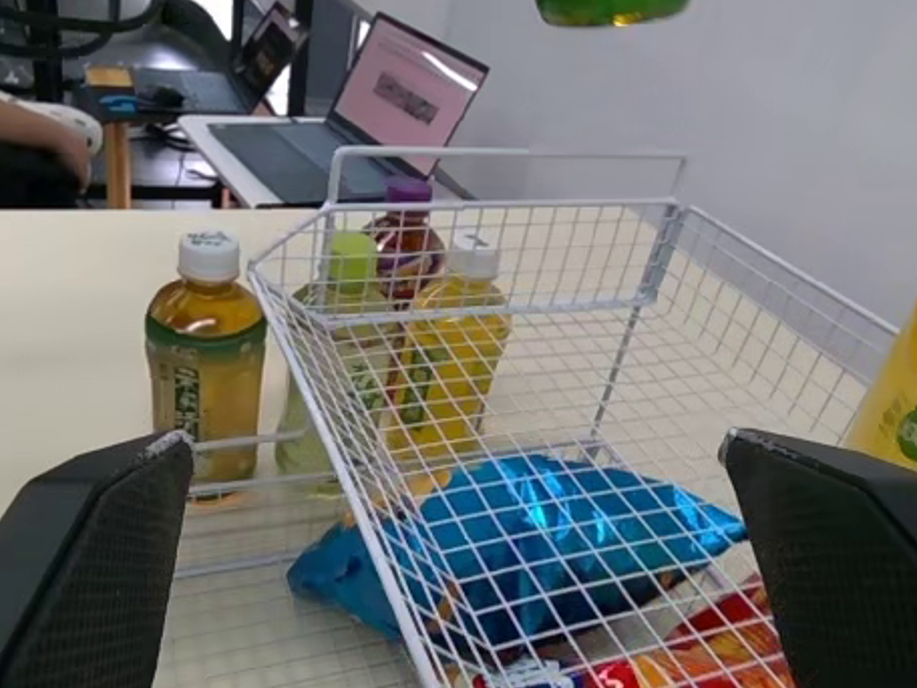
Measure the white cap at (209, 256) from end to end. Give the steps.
Actual size: about 2.7 cm
Opposite edges: (179, 256), (238, 256)
Size in the image = 238 - 179 = 59 px
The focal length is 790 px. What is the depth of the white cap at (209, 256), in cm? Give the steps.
Depth = focal length * actual size / size in the image = 790 * 2.7 / 59 = 36.2 cm
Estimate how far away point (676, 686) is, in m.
0.262
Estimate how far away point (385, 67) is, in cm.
125.6
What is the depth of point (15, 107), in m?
1.140
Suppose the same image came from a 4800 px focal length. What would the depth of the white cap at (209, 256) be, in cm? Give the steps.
Depth = focal length * actual size / size in the image = 4800 * 2.7 / 59 = 219.7 cm
